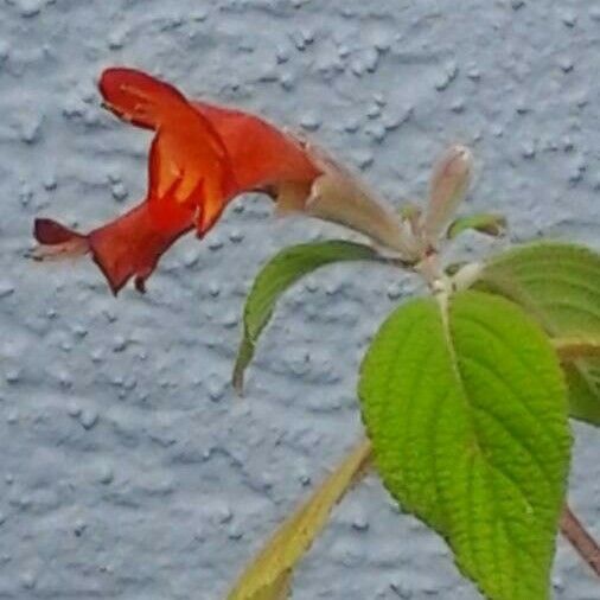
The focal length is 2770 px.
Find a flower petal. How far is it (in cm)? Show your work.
Location: (115, 244)
Endpoints: (34, 250), (192, 227)
Apparent span = √((192 - 34)² + (250 - 227)²) = 160 px
Actual span ≈ 1.7 cm
Distance from the camera = focal length × actual span / apparent span = 2770 × 1.7 / 160 = 29.4 cm
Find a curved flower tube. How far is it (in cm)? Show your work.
Location: (208, 182)
Endpoints: (37, 221), (400, 221)
Apparent span = 400 - 37 = 363 px
Actual span ≈ 4.0 cm
Distance from the camera = focal length × actual span / apparent span = 2770 × 4.0 / 363 = 30.5 cm
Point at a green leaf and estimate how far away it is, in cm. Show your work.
Location: (281, 282)
Endpoints: (233, 381), (333, 241)
Apparent span = √((333 - 233)² + (381 - 241)²) = 172 px
Actual span ≈ 2.0 cm
Distance from the camera = focal length × actual span / apparent span = 2770 × 2.0 / 172 = 32.2 cm
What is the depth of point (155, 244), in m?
0.298
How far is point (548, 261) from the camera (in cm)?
31.6
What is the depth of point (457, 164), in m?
0.331
